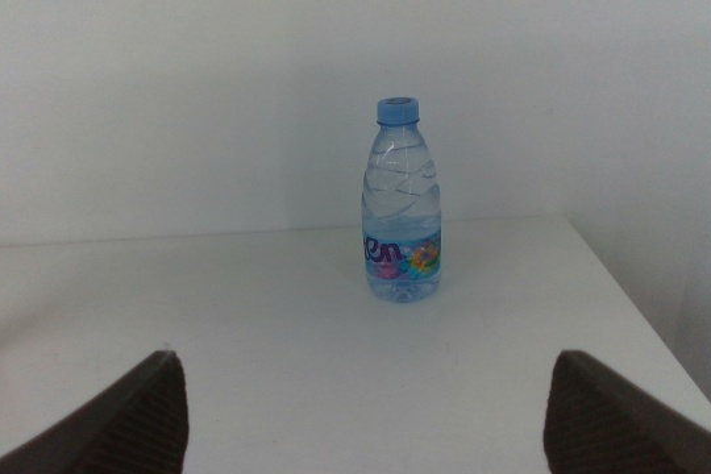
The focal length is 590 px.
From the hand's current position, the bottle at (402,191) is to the right.
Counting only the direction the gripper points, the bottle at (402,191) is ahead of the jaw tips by 347 mm.
